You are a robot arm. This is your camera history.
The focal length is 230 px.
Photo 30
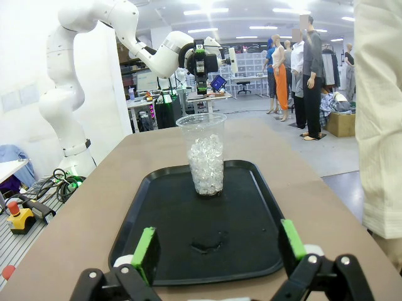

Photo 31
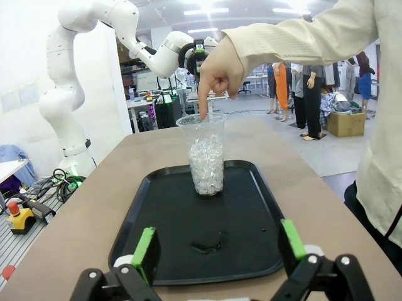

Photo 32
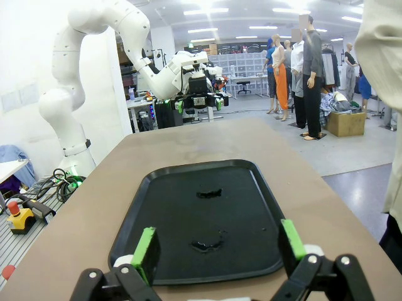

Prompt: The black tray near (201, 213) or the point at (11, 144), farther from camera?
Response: the point at (11, 144)

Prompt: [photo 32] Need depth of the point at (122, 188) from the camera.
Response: 0.508m

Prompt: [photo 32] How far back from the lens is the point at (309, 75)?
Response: 2.758m

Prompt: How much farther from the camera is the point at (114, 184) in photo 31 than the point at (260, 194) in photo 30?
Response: 0.134m

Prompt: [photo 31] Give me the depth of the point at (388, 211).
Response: 0.320m

